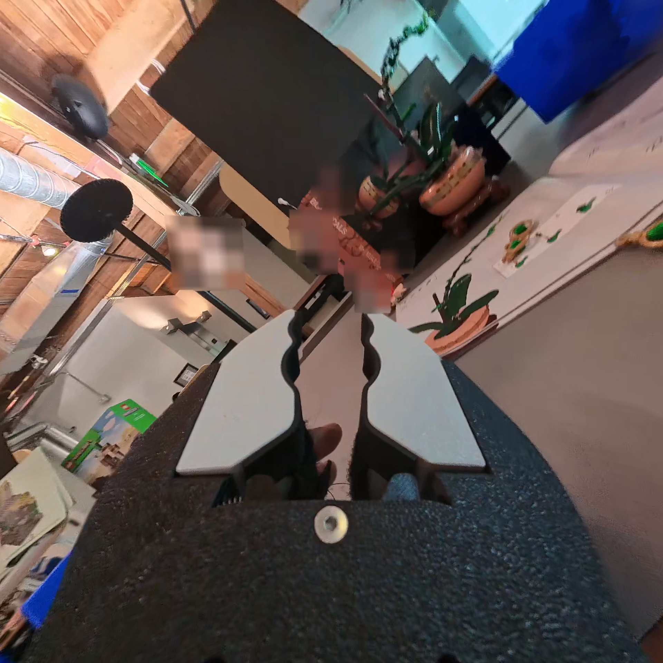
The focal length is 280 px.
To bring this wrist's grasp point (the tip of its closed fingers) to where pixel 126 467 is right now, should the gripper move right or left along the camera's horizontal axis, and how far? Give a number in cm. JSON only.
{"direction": "left", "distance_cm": 4.7}

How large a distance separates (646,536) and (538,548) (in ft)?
0.178

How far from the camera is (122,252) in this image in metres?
4.328

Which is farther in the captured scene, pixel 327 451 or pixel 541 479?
pixel 327 451

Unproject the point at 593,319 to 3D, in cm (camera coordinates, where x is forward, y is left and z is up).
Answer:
(12.9, -12.1, 0.6)

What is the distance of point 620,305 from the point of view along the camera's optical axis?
12.3 cm

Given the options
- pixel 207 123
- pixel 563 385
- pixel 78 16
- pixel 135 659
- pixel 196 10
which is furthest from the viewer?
pixel 196 10

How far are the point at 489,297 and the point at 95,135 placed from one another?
3.370m

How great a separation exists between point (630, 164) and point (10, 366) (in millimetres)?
4801

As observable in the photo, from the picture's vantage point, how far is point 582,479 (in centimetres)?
9.2

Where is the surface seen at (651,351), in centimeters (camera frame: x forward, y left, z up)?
(10.2, -11.7, -0.7)

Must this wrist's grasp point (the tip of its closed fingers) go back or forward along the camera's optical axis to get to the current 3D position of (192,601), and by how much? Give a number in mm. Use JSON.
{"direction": "back", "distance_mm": 103}

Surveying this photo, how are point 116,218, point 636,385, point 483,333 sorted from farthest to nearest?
point 116,218, point 483,333, point 636,385

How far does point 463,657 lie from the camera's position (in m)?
0.036

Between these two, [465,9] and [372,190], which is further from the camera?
[465,9]

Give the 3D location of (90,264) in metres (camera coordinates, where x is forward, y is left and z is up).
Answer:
(3.054, 2.644, 0.734)

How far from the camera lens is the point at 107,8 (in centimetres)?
232.9

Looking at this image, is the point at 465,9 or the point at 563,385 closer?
the point at 563,385

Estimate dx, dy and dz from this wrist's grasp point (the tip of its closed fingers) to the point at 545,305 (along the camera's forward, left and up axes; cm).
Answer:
(1.4, -12.1, 0.6)

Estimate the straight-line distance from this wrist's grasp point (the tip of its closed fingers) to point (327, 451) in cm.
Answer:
11.3

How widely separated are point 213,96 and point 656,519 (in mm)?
749

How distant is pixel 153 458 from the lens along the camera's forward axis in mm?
65

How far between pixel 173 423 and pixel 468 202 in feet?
1.247

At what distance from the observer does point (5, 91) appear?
4.472ft

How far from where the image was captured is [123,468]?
2.49 inches

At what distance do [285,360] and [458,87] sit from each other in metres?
3.709

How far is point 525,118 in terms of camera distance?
54.4cm
